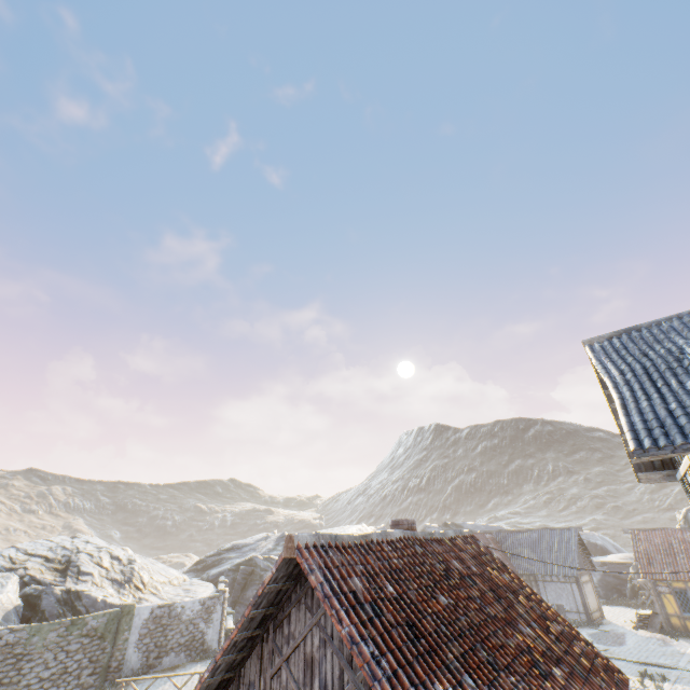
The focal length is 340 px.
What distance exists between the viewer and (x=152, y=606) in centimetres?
1923

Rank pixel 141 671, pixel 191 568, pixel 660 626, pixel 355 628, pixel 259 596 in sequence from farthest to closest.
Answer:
pixel 191 568
pixel 660 626
pixel 141 671
pixel 259 596
pixel 355 628

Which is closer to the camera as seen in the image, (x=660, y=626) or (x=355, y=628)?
(x=355, y=628)

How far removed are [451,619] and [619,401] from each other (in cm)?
491

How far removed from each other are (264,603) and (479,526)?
49.7m

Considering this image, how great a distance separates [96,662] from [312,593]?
1957 centimetres

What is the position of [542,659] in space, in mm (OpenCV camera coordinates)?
(3714, 5900, 6477)

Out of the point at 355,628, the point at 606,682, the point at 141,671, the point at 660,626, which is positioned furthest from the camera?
the point at 660,626

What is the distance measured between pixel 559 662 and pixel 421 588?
10.8 ft

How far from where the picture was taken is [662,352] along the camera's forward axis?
22.7 feet

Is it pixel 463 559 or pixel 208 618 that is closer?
pixel 463 559

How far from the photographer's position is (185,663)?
1942 cm

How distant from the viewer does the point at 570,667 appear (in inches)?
266

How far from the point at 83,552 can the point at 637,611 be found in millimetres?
40003

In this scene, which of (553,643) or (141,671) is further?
(141,671)

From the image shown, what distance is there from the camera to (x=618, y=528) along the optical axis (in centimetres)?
6241

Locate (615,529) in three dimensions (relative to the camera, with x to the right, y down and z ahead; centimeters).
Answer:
(4814, 3296, 6150)

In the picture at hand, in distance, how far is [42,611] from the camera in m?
18.0

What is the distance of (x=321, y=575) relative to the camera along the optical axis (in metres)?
5.15

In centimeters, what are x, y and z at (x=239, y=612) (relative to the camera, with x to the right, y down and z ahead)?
(-900, 2294, 2955)

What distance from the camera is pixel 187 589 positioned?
28297mm

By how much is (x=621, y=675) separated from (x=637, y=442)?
658 cm

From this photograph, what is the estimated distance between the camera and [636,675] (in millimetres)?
15961
